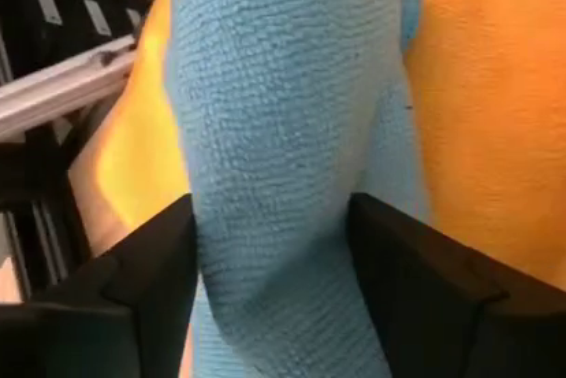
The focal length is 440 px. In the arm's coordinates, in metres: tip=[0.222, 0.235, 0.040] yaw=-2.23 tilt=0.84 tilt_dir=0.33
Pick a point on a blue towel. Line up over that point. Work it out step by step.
Blue towel: pixel (271, 159)
Spot straight below the gripper: (282, 209)
Offset right in the image ≈ 0.011 m (measured parallel to the ground, though from here the point appears left of the landing spot)
Offset up in the image ≈ 0.012 m
Image right, in the arm's axes = (cos(yaw), sin(yaw)) = (cos(-2.23), sin(-2.23)) = (-0.612, -0.790)
Image up, in the arm's axes = (-sin(yaw), cos(yaw)) = (0.790, -0.612)
Move = offset right * image right + offset up * image up = 0.011 * (-0.612, -0.790) + 0.012 * (0.790, -0.612) = (0.003, -0.016) m
Target = tip + move = (0.222, 0.235) + (0.003, -0.016) = (0.225, 0.219) m
Distance to move = sqrt(0.003^2 + (-0.016)^2) = 0.016 m
Lined up before the move (within 0.02 m)? 0.016 < 0.02, so yes
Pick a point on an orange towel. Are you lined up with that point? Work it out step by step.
Orange towel: pixel (517, 63)
Spot straight below the gripper: (282, 209)
Offset right in the image ≈ 0.044 m
Offset up in the image ≈ 0.036 m
Image right, in the arm's axes = (cos(yaw), sin(yaw)) = (cos(-2.23), sin(-2.23)) = (-0.612, -0.790)
Image up, in the arm's axes = (-sin(yaw), cos(yaw)) = (0.790, -0.612)
Move = offset right * image right + offset up * image up = 0.044 * (-0.612, -0.790) + 0.036 * (0.790, -0.612) = (0.002, -0.057) m
Target = tip + move = (0.222, 0.235) + (0.002, -0.057) = (0.224, 0.178) m
Distance to move = sqrt(0.002^2 + (-0.057)^2) = 0.057 m
Lined up (within 0.02 m)? 0.057 >= 0.02, so no
